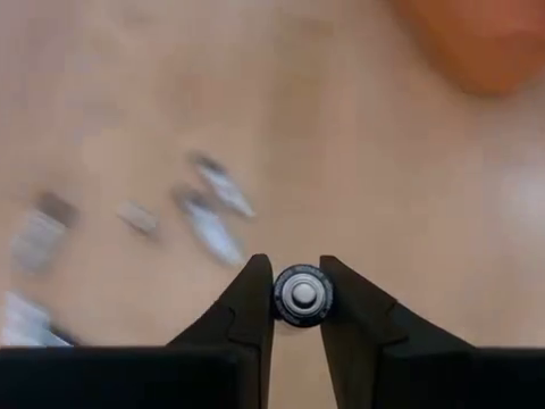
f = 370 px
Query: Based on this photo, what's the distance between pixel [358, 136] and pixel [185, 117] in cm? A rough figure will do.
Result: 12
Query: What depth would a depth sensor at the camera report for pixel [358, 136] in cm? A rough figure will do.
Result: 26
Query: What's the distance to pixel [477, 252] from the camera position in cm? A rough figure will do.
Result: 24
